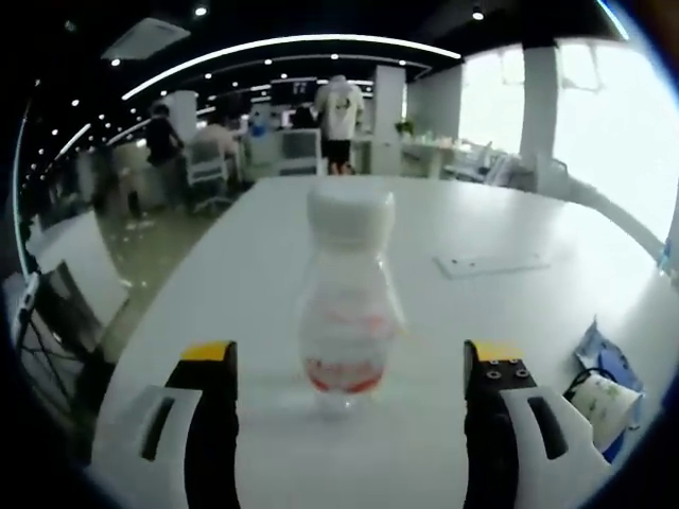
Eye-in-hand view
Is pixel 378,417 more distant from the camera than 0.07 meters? Yes
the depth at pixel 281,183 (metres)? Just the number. 0.73
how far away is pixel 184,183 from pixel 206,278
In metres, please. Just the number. 2.81
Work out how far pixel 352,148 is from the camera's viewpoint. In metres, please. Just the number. 2.63
